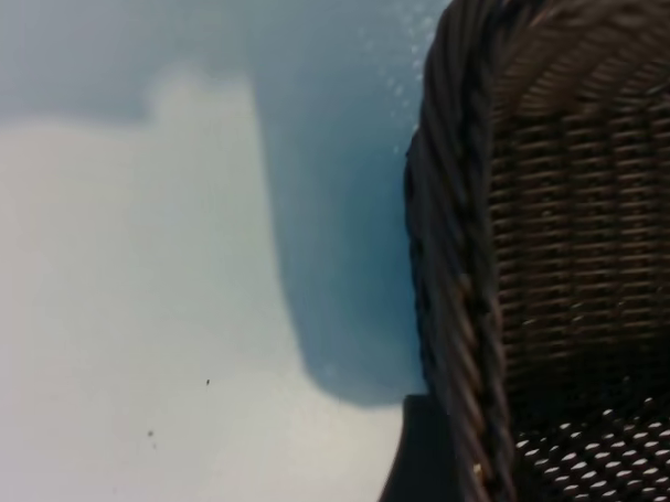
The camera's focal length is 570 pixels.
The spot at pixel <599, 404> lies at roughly 24.8 centimeters from the camera.
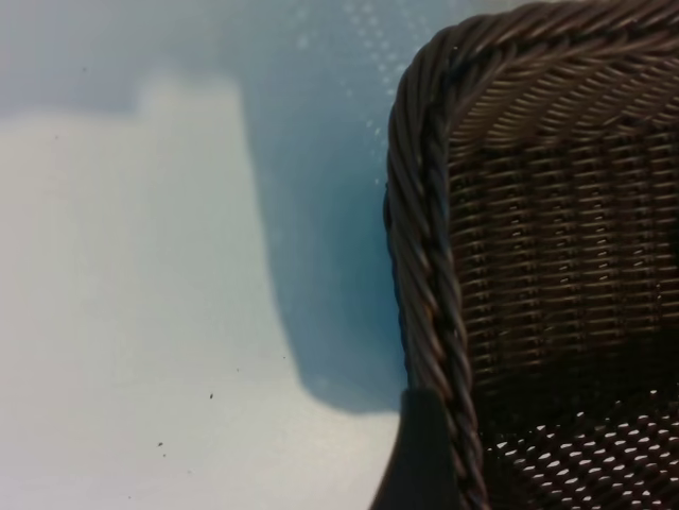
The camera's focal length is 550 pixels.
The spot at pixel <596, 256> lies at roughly 25.9 centimeters from the camera.
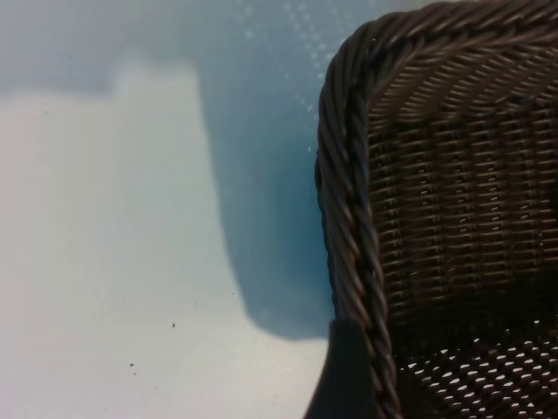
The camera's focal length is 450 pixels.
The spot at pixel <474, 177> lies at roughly 25.3 centimeters from the camera.
